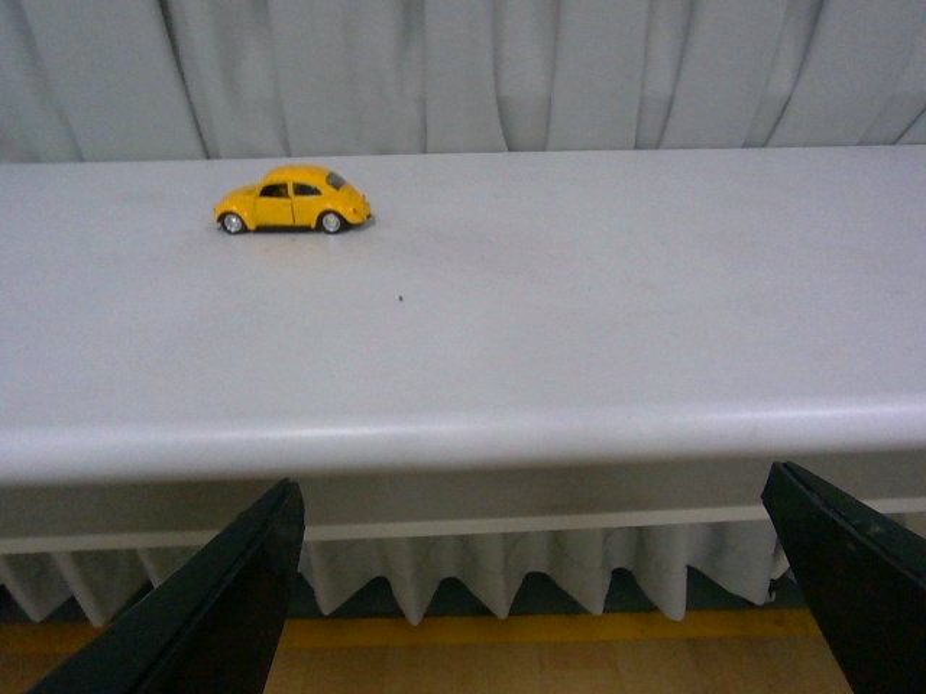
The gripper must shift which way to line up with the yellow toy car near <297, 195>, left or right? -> left
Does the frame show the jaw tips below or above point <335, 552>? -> above
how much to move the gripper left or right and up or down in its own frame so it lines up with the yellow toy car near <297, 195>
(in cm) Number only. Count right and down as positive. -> -14.1, 5.0
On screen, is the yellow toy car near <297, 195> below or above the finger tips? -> above
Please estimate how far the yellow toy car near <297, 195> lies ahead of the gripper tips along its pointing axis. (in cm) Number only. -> 38.1
